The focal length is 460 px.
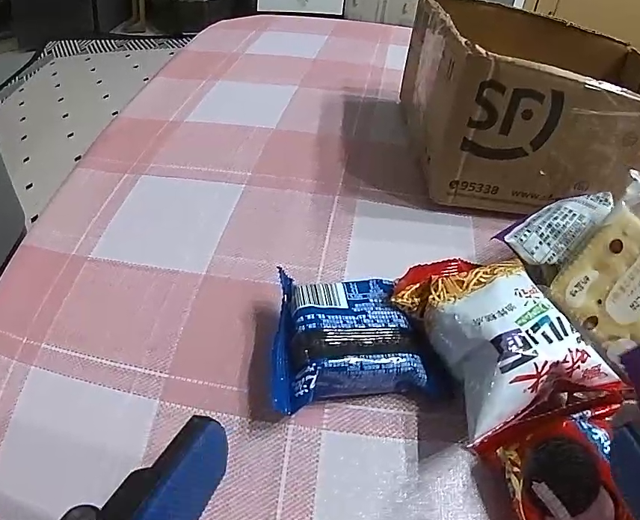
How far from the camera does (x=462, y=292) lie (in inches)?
8.51

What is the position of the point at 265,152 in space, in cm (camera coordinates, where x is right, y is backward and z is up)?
(-4.7, -37.6, 8.9)

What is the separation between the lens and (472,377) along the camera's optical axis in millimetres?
195

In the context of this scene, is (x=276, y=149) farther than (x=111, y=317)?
Yes

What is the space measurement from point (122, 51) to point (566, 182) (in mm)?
2288

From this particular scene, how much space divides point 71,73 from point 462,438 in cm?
228.5

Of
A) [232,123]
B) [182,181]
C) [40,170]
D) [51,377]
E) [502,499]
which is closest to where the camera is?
[502,499]

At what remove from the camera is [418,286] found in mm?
231

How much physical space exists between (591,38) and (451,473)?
1.414 ft

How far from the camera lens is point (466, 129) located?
28.1 centimetres

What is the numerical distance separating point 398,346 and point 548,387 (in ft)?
0.241

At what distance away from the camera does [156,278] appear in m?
0.276

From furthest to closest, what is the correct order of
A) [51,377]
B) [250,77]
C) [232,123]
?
[250,77], [232,123], [51,377]

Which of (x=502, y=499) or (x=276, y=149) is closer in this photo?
(x=502, y=499)

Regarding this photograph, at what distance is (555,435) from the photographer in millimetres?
165

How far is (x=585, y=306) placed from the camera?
0.712 feet

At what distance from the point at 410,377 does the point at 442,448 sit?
0.128 ft

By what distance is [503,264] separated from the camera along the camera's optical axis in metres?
0.229

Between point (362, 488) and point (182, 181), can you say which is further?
point (182, 181)

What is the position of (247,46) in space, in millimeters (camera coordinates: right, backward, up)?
(-104, -554, 276)

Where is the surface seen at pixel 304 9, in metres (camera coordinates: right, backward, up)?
(-0.129, -2.034, 1.220)

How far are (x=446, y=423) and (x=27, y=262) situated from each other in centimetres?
29.3

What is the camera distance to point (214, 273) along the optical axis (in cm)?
28.1
